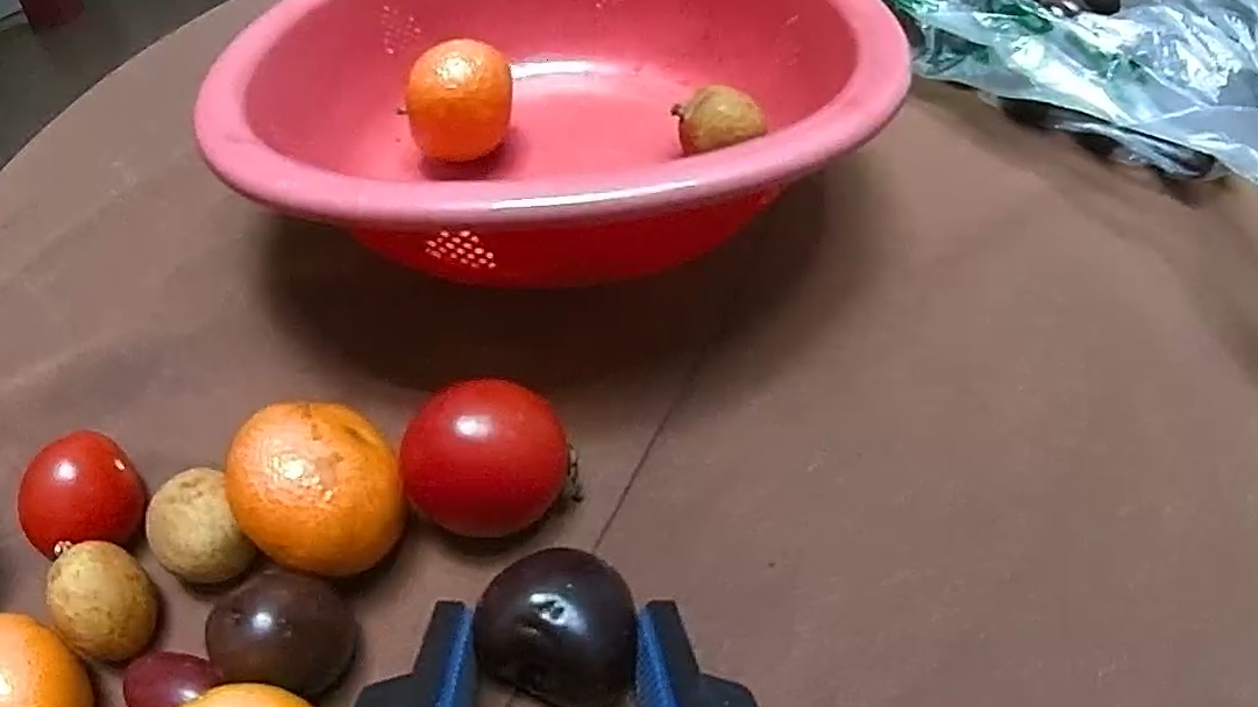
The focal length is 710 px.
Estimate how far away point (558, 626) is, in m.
0.11
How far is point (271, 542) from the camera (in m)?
0.12
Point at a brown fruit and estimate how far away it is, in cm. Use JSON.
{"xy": [99, 599], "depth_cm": 12.1}
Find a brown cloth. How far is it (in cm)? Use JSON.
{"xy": [1017, 457], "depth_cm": 14.3}
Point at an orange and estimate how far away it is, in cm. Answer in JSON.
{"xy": [313, 483], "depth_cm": 12.2}
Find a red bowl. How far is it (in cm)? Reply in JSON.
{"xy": [617, 16], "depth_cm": 23.2}
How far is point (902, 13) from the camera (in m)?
0.21
